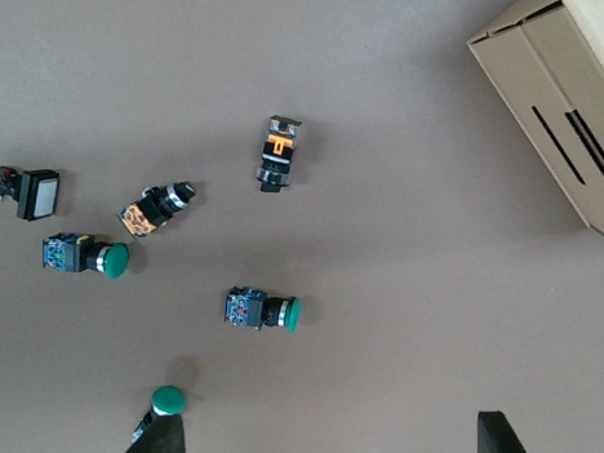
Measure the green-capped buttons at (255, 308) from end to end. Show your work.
Actual span ≈ 8.0 cm
Edges: (225, 305), (298, 313)
Span in pixels = sqrt((298 - 225)^2 + (313 - 305)^2) = 73 px
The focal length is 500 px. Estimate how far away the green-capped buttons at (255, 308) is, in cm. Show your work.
Distance from the camera = focal length * actual span / span in pixels = 500 * 8.0 / 73 = 54.8 cm
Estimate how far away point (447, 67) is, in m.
0.501
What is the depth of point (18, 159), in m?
0.524
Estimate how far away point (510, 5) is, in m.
0.486
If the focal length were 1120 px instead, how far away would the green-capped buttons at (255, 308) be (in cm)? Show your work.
Distance from the camera = focal length * actual span / span in pixels = 1120 * 8.0 / 73 = 122.7 cm
